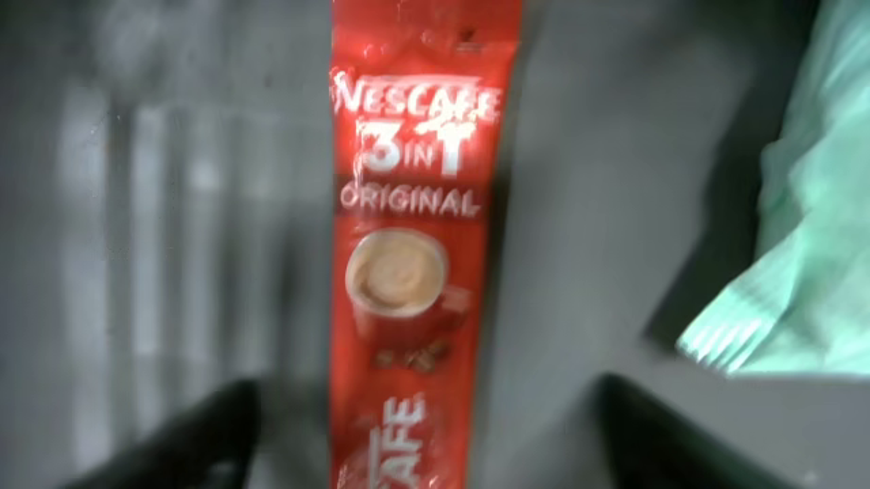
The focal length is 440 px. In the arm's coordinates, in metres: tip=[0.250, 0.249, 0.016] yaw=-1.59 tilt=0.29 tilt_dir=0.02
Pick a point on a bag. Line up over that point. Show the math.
Bag: at (424, 52)
Where the gripper would land: (431, 401)
Gap right in the picture ≈ -0.002 m
Gap up in the picture ≈ 0.071 m
Picture right, in the arm's axes = (cos(yaw), sin(yaw)) = (cos(-1.59), sin(-1.59)) = (-0.019, -1.000)
Picture up, in the arm's axes = (-sin(yaw), cos(yaw)) = (1.000, -0.019)
Move = gap right × picture right + gap up × picture up = -0.002 × (-0.019, -1.000) + 0.071 × (1.000, -0.019) = (0.071, 0.001) m
New position = tip + move = (0.250, 0.249) + (0.071, 0.001) = (0.321, 0.250) m
Distance to move = √(0.071² + 0.001²) = 0.071 m
Lined up already (within 0.02 m)? 0.071 ≥ 0.02, so no
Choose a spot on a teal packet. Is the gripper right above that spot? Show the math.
Teal packet: at (783, 325)
Where the gripper would land: (431, 401)
Gap right in the picture ≈ 0.057 m
Gap up in the picture ≈ 0.025 m
Picture right, in the arm's axes = (cos(yaw), sin(yaw)) = (cos(-1.59), sin(-1.59)) = (-0.019, -1.000)
Picture up, in the arm's axes = (-sin(yaw), cos(yaw)) = (1.000, -0.019)
Move = gap right × picture right + gap up × picture up = 0.057 × (-0.019, -1.000) + 0.025 × (1.000, -0.019) = (0.024, -0.057) m
New position = tip + move = (0.250, 0.249) + (0.024, -0.057) = (0.274, 0.192) m
Distance to move = √(0.024² + (-0.057)²) = 0.062 m
Lined up (within 0.02 m)? 0.062 ≥ 0.02, so no
